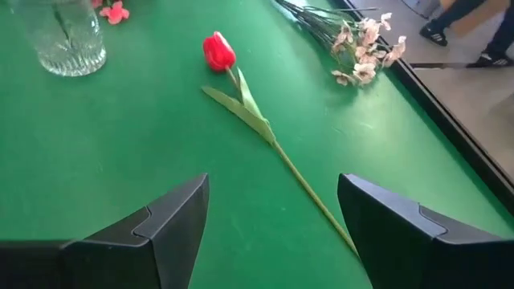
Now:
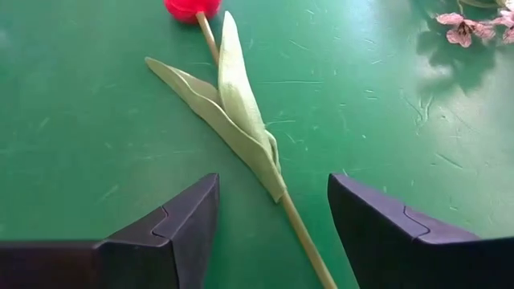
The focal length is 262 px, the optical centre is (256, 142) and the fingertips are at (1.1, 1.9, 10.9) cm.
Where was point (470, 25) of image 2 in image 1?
[344, 76]
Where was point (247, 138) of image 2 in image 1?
[258, 119]
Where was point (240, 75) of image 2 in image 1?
[249, 95]
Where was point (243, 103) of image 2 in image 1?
[253, 106]
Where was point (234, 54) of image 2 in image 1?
[245, 85]
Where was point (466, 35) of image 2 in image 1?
[344, 80]
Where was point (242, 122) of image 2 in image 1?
[254, 112]
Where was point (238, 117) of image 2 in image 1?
[252, 111]
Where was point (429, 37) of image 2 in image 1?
[328, 80]
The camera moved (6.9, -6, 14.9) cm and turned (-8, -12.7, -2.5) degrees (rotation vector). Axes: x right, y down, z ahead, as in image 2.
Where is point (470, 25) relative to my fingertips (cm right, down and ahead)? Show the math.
Match in image 1: (344, 76)
Lens distortion: small
Corrected for the turn = (344, 76) rotated by (8, 12.7, 2.5) degrees = (426, 31)
Parallax in x = 426 - 470 = -44 px
Pixels from centre = 426 - 256 = 170 px
Depth = (focal length × move right - pixels from centre × move ahead) / parallax = (262 × 6.9 - 170 × 14.9) / (-44) = (1807.8 - 2533) / (-44) = -725.2 / (-44) = 16.5 cm
Right of the camera ≈ 13.7 cm
Down from the camera ≈ -7.4 cm
Offset = (right, down, depth) - fingertips = (13.7, -7.4, 16.5) - (1.1, 1.9, 10.9) = (12.6, -9.3, 5.6) cm
Between the fingers? no
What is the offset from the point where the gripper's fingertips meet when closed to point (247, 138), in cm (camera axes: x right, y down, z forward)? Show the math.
Match in image 1: (258, 119)
Lens distortion: small
Corrected for the turn = (258, 119) rotated by (8, 12.7, 2.5) degrees = (320, 82)
Parallax in x = 320 - 247 = 73 px
Pixels from centre = 320 - 256 = 64 px
Depth = (focal length × move right - pixels from centre × move ahead) / parallax = (262 × 6.9 - 64 × 14.9) / 73 = (1807.8 - 953.6) / 73 = 854.2 / 73 = 11.7 cm
Right of the camera = (x - centre x) × depth / focal length = (247 - 256) × 11.7 / 262 = -0.4 cm
Down from the camera = (y - centre y) × depth / focal length = (138 - 142) × 11.7 / 262 = -0.2 cm
Offset = (right, down, depth) - fingertips = (-0.4, -0.2, 11.7) - (1.1, 1.9, 10.9) = (-1.5, -2.1, 0.8) cm
Between the fingers? maybe
